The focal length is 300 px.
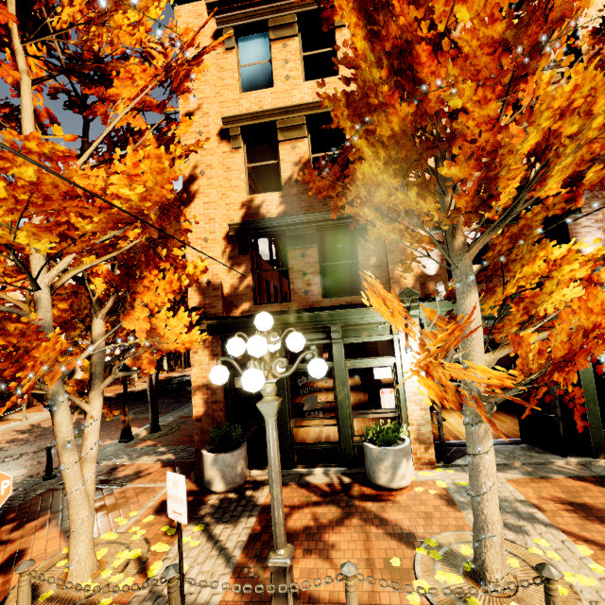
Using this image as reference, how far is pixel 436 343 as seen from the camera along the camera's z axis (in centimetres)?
236

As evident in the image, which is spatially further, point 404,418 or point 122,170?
point 404,418

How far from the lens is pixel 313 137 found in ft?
27.1

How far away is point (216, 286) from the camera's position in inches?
310

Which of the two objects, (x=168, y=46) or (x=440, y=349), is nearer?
(x=440, y=349)

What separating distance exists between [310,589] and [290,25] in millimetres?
12342

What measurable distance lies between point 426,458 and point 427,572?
3100 mm

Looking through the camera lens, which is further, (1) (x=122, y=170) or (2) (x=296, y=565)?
(2) (x=296, y=565)

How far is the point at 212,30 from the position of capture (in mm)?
8781

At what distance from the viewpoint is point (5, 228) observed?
3.06 m

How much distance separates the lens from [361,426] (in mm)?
10250

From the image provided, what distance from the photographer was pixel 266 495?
646 centimetres

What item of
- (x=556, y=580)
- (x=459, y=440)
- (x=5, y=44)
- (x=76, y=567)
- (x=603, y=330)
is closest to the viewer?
(x=603, y=330)

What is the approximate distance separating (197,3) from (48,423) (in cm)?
1895

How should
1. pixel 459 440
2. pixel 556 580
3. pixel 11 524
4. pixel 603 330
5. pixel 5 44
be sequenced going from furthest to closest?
1. pixel 459 440
2. pixel 11 524
3. pixel 5 44
4. pixel 556 580
5. pixel 603 330

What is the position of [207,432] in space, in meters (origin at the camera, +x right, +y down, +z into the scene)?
(-2.41, 3.30, 7.68)

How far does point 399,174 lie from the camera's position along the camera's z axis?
3.66 m

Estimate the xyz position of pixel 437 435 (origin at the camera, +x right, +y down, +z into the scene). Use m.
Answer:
(3.98, 3.92, 8.94)

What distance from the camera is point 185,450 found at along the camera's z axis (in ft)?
31.3

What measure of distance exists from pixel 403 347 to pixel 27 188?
701 centimetres

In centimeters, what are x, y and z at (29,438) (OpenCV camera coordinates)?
(-1164, 579, 1291)

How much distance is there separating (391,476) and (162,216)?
22.1 ft

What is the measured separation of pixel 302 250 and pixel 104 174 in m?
4.92
